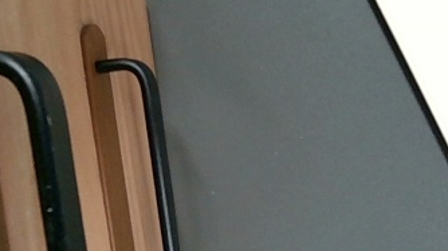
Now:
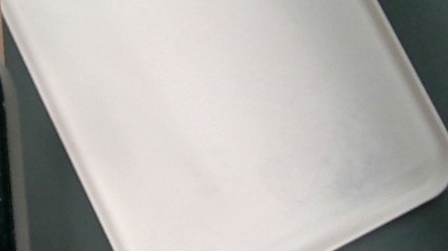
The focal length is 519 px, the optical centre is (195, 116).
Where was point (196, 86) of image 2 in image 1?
out of view
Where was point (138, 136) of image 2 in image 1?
out of view
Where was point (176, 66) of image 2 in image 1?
out of view
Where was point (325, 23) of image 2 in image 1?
out of view
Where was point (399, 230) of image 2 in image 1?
out of view
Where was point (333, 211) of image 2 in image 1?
out of view
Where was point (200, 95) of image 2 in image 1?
out of view
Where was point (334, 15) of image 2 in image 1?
out of view
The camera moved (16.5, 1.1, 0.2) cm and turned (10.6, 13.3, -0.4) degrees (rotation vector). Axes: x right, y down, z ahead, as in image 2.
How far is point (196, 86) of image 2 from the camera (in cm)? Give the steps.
Same point in image 1: out of view, so can't triangulate
Depth: about 41.3 cm
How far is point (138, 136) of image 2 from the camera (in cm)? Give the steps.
Same point in image 1: out of view, so can't triangulate
Depth: about 40.9 cm
